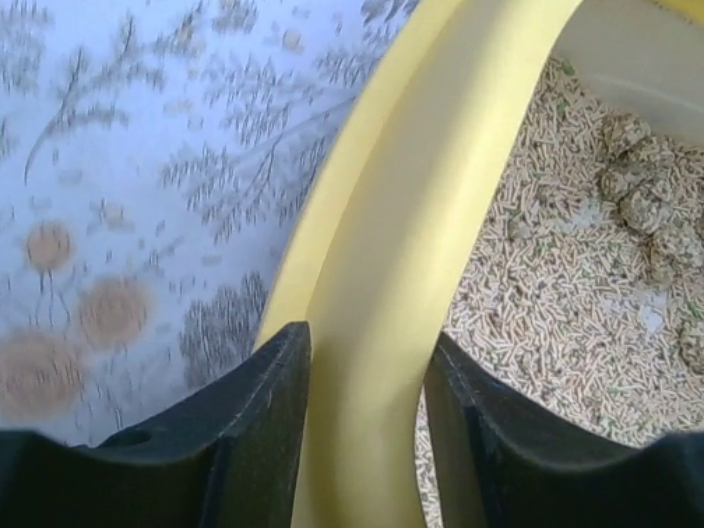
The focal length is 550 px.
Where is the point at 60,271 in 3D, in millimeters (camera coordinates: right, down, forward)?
(-125, 3, 238)

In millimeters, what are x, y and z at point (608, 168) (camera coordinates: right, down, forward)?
(132, -49, 276)

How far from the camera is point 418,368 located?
12.4 centimetres

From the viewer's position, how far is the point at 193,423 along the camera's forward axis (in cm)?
8.0

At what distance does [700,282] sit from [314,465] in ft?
0.833

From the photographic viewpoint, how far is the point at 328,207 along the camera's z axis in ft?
0.541

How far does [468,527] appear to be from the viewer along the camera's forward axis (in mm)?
79

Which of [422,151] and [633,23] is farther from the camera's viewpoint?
[633,23]

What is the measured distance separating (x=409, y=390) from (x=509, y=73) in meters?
0.079

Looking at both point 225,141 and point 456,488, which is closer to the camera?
point 456,488

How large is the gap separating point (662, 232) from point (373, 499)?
234 mm

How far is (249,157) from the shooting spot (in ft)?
0.845

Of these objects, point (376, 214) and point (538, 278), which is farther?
point (538, 278)

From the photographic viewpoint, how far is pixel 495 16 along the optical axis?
138mm

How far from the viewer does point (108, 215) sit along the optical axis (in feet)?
0.799

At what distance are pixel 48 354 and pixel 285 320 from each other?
0.434 ft

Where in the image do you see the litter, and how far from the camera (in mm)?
(592, 312), 274 mm

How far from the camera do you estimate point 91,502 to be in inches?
1.62
